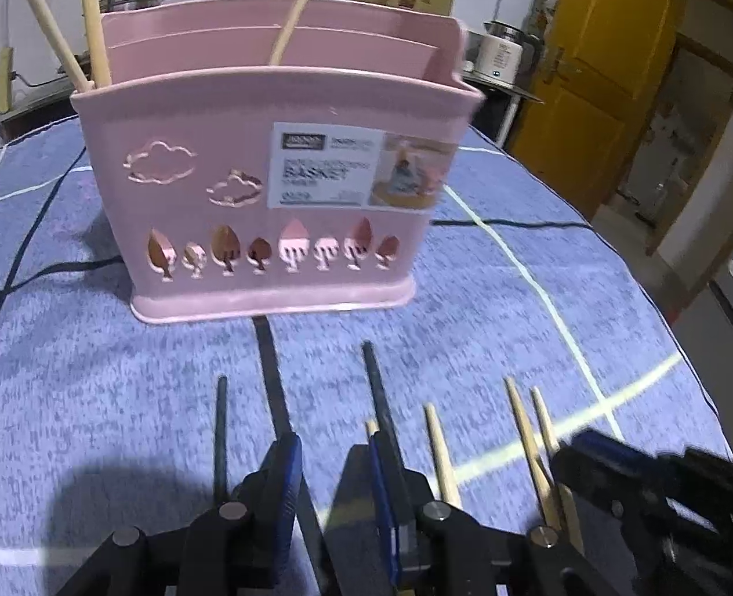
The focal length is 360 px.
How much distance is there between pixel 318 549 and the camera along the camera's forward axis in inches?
3.79

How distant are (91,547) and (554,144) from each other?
1746 mm

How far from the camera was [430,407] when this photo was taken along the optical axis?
0.142m

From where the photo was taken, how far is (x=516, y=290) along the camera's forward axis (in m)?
0.209

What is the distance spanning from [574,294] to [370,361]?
168 mm

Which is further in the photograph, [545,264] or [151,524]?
[545,264]

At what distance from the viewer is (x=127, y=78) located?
0.098m

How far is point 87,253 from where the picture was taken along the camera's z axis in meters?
0.164

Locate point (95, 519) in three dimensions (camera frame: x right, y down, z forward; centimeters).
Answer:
(-9.6, 7.5, 8.0)

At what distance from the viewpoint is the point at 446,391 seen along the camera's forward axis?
0.490 feet

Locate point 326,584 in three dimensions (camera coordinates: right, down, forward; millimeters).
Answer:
(-11, 92, 88)

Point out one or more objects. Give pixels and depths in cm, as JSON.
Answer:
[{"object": "black chopstick", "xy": [380, 392], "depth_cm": 14.4}, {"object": "pink utensil basket", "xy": [279, 177], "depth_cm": 11.9}]

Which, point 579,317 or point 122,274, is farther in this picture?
point 579,317

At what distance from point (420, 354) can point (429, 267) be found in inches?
2.55

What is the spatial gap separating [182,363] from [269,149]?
0.091 metres

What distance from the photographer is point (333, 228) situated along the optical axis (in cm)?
14.3

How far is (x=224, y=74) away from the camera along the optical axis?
0.084m

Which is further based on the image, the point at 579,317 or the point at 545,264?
the point at 545,264
